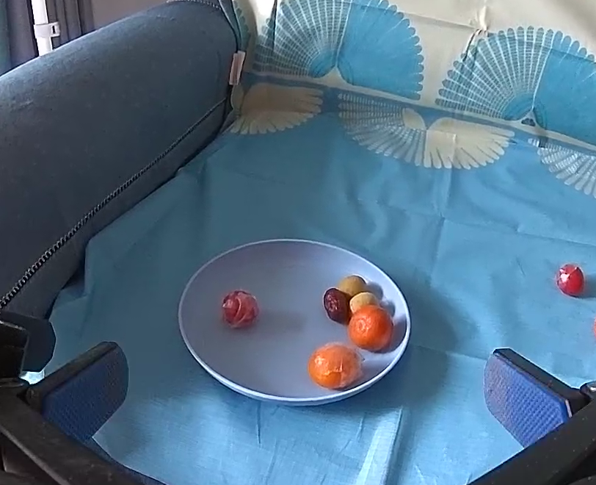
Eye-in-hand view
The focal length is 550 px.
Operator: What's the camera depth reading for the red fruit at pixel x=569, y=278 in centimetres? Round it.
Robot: 51 centimetres
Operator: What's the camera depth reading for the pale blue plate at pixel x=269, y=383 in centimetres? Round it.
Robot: 42 centimetres
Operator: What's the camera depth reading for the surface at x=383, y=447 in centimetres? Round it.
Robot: 38 centimetres
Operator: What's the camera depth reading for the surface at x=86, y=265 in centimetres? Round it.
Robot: 51 centimetres
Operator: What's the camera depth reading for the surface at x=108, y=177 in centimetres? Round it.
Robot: 56 centimetres
